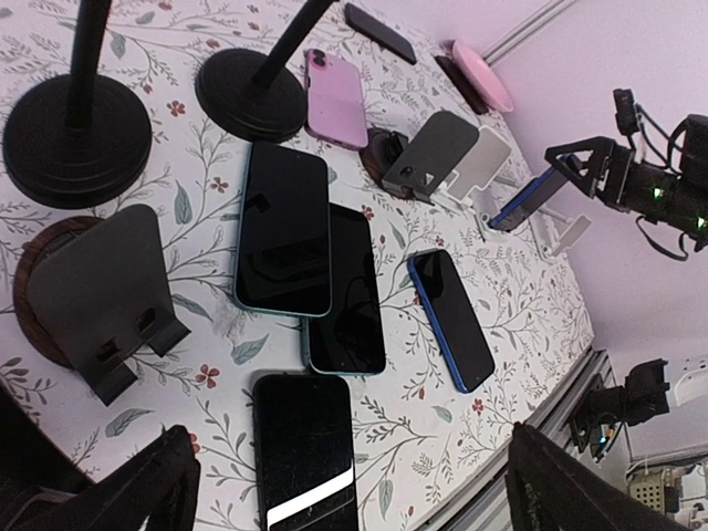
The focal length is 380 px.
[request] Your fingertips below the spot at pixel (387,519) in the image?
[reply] no
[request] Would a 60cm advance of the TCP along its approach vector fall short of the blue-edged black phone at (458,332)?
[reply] no
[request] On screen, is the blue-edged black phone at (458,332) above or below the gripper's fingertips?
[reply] above
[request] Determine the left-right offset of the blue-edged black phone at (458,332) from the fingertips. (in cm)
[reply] right 10.7
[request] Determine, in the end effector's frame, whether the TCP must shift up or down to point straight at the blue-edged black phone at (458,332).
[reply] down
